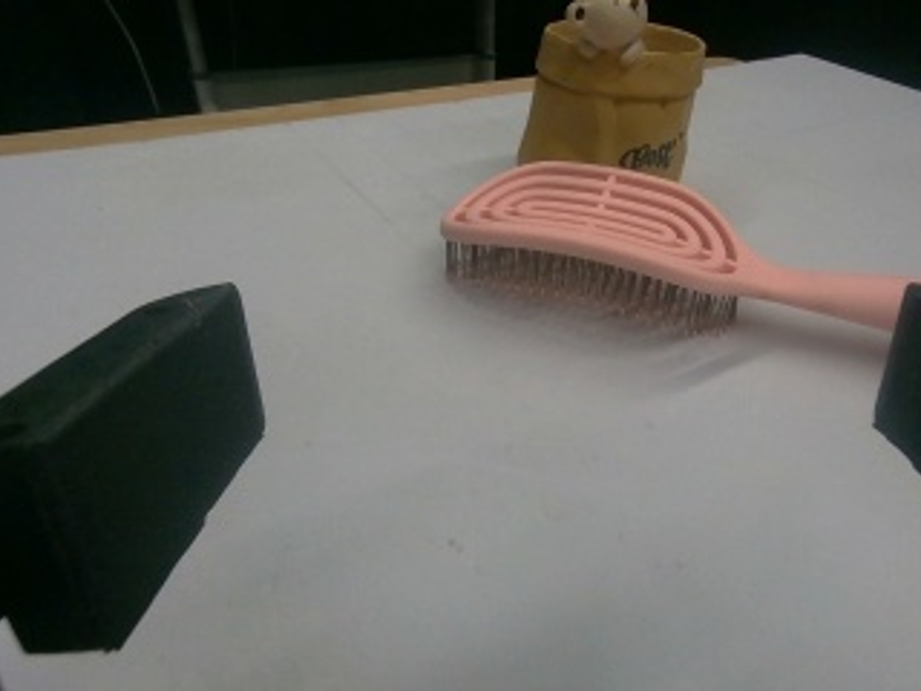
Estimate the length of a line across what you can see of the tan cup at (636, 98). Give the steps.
Physical size ≈ 7.2 cm
Edge pixels: (537, 87), (692, 105)
Size in pixels = √((692 − 537)² + (105 − 87)²) = 156 px
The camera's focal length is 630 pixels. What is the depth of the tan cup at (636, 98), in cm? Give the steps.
Depth = focal length × physical size / size in pixels = 630 × 7.2 / 156 = 29.1 cm
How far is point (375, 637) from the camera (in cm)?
13.6
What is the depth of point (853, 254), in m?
0.30
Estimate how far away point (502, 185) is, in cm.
25.5
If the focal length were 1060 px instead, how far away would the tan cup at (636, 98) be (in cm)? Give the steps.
Depth = focal length × physical size / size in pixels = 1060 × 7.2 / 156 = 48.9 cm
